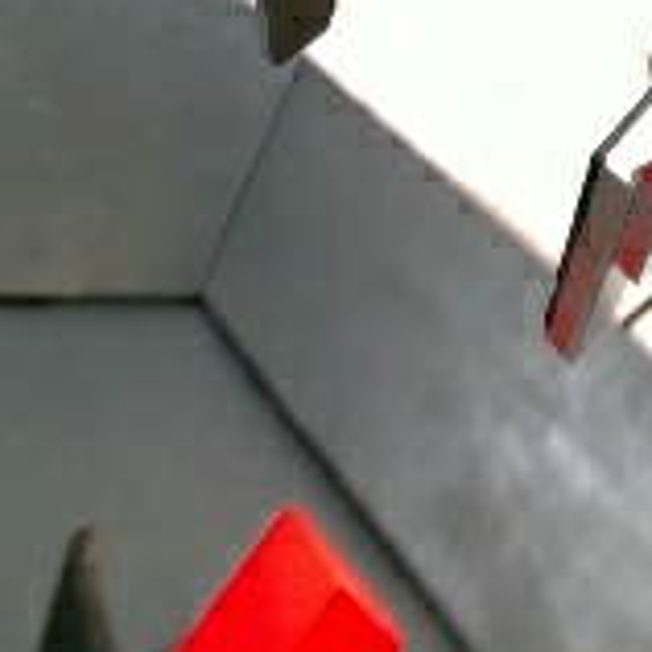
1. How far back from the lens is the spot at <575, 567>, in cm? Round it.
approx. 38 centimetres
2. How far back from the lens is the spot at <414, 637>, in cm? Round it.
approx. 37 centimetres
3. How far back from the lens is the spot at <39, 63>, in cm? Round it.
approx. 42 centimetres
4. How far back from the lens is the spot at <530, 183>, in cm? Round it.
approx. 59 centimetres
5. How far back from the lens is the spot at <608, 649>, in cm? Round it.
approx. 36 centimetres
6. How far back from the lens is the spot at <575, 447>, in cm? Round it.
approx. 41 centimetres
